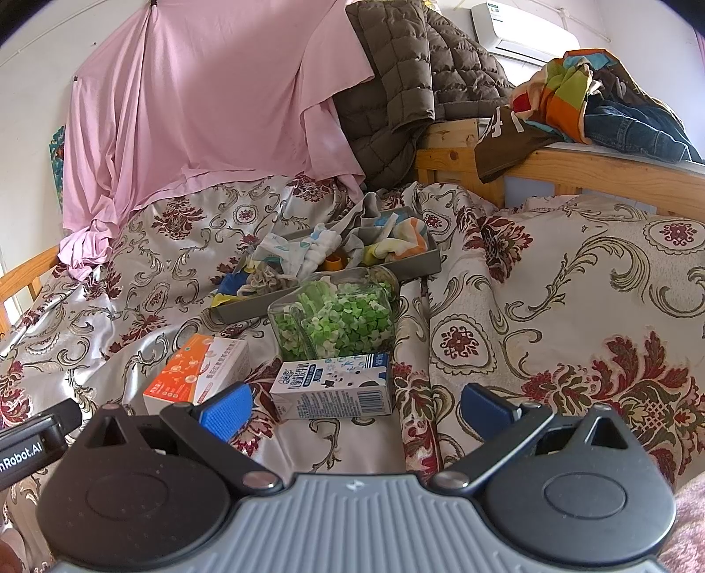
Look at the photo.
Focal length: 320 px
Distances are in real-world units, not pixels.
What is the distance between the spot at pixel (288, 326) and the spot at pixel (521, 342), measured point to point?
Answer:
0.257 m
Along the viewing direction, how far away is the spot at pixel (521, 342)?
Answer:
0.312 m
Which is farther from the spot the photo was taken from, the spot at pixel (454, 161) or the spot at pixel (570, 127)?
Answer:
the spot at pixel (454, 161)
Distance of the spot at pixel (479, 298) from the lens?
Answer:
0.332 m
